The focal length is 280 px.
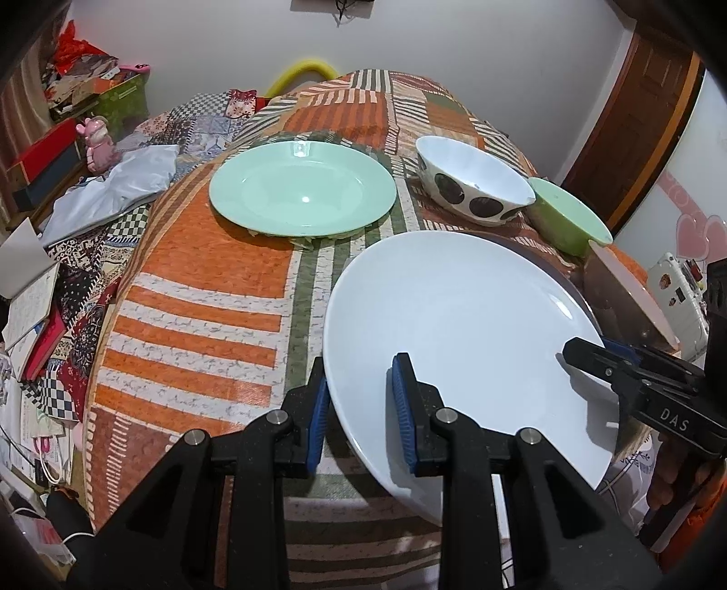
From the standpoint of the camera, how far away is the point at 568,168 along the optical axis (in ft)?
5.791

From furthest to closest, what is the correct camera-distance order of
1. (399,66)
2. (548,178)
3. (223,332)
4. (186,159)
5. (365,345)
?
(548,178)
(399,66)
(186,159)
(223,332)
(365,345)

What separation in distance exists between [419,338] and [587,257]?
21.2cm

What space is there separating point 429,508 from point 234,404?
4.25 inches

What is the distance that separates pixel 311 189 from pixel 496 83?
1.827 m

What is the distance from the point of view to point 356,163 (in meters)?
0.297

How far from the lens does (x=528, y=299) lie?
0.178 m

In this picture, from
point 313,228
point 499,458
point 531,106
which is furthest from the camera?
point 531,106

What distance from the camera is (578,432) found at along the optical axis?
0.370 ft

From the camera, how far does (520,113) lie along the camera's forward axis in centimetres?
144.0

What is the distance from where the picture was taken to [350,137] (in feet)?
1.223

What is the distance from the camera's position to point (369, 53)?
43.31 inches

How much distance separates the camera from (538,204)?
0.905 ft

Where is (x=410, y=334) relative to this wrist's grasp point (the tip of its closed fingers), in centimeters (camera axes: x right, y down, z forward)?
(2.5, -1.3, 1.3)

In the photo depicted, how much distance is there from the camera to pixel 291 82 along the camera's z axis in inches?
46.10

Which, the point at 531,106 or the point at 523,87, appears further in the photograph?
the point at 531,106

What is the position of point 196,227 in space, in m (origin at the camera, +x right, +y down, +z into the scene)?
(-0.140, -0.055, 0.198)

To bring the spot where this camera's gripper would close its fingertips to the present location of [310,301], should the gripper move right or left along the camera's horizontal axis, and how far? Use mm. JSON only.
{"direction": "left", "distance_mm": 35}

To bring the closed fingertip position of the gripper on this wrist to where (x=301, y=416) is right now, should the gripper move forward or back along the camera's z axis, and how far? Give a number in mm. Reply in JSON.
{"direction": "back", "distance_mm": 51}

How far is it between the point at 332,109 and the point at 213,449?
1.704 ft

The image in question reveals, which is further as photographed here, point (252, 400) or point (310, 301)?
point (310, 301)

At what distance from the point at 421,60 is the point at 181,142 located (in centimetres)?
133.0

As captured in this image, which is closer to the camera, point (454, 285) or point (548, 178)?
point (454, 285)

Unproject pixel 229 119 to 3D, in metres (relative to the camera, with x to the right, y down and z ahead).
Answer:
(-0.457, -0.589, 0.728)

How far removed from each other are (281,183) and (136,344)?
0.663ft

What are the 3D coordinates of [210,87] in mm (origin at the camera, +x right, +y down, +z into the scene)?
(-869, -1158, 1070)

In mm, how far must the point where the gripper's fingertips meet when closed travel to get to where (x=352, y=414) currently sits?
35
